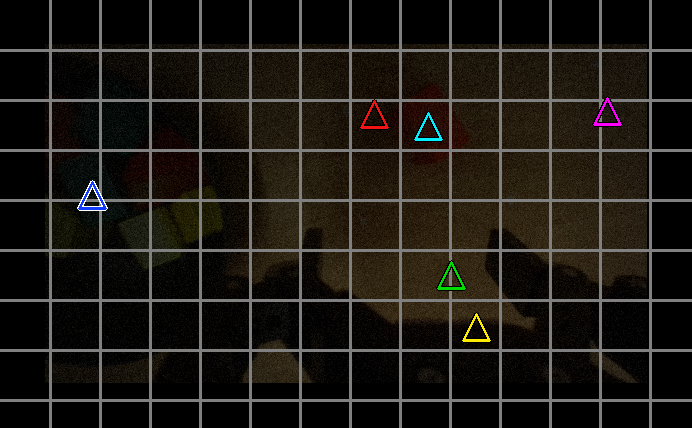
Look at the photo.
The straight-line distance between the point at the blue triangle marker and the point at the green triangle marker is 24 cm.
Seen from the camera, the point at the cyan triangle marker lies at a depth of 20 cm.
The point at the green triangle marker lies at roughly 26 cm from the camera.
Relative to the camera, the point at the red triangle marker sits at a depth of 23 cm.
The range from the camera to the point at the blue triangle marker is 20 cm.
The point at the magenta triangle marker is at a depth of 23 cm.
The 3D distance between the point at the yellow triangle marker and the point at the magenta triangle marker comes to 22 cm.
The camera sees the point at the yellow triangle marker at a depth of 9 cm.
